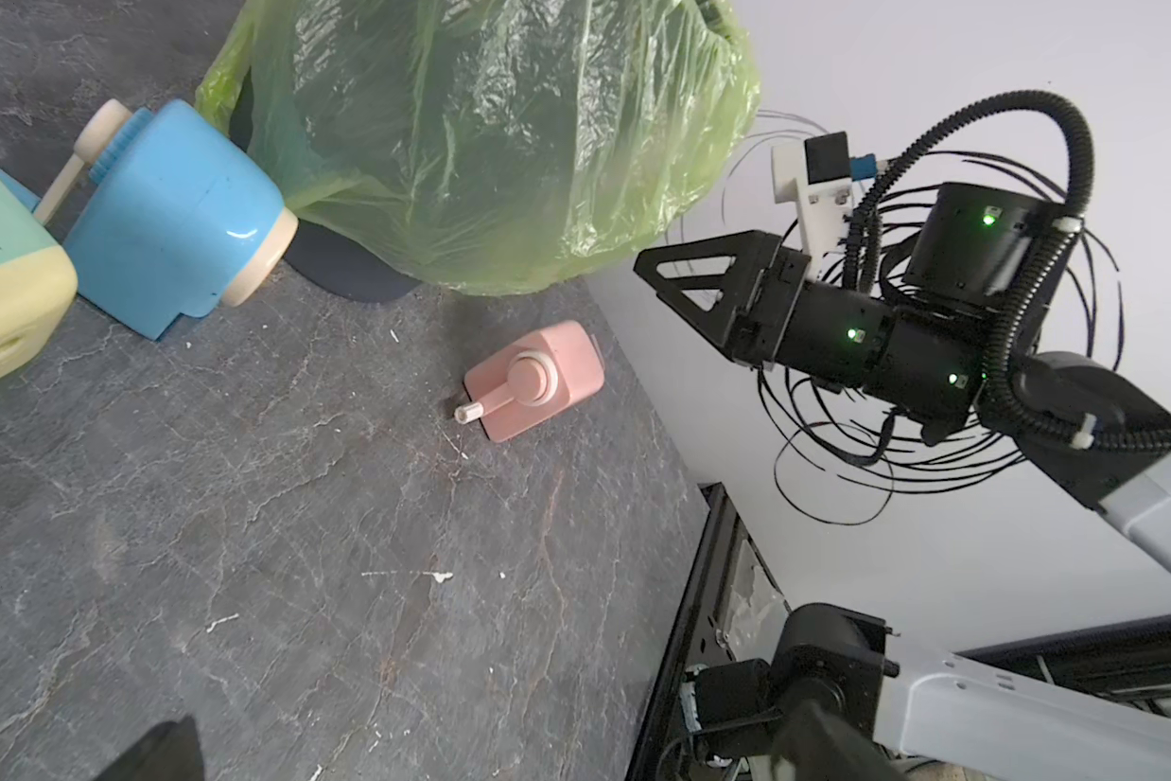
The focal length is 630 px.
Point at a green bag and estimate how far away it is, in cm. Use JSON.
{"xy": [488, 46], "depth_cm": 22.3}
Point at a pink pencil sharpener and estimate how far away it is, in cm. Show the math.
Pixel: (544, 370)
Edge pixels: (457, 418), (594, 346)
Size in the image = sqrt((594 - 457)^2 + (418 - 346)^2) = 155 px
Physical size: about 10.9 cm
Depth = focal length * physical size / size in the image = 630 * 10.9 / 155 = 44.3 cm
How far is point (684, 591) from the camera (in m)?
0.603
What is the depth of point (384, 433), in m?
0.385
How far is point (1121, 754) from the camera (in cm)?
35.8
